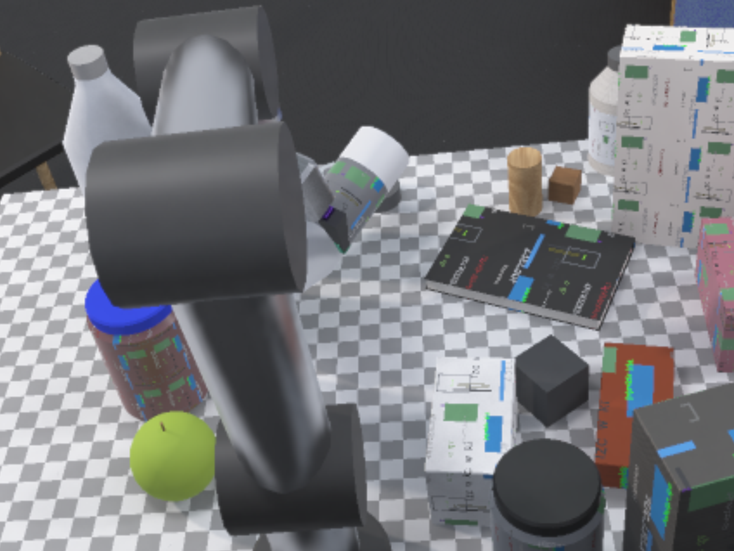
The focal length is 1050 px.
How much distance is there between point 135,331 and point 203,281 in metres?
0.41

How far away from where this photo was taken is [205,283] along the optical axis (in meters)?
0.50

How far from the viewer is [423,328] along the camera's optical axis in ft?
3.37

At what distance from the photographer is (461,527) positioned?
0.86 m

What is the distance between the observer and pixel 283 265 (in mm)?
495

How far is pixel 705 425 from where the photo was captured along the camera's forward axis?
0.65m

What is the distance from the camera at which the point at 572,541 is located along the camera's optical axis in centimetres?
69.7

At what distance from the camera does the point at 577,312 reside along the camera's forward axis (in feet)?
3.26

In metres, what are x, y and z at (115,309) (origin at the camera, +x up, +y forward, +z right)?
(-0.029, 0.902, -0.219)

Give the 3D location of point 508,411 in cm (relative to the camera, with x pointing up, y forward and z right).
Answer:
(-11.0, 84.6, 11.3)

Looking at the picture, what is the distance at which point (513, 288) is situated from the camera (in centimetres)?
102.9

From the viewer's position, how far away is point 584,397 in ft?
3.05

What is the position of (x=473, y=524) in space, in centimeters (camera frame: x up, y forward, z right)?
(-20.3, 85.6, 8.6)
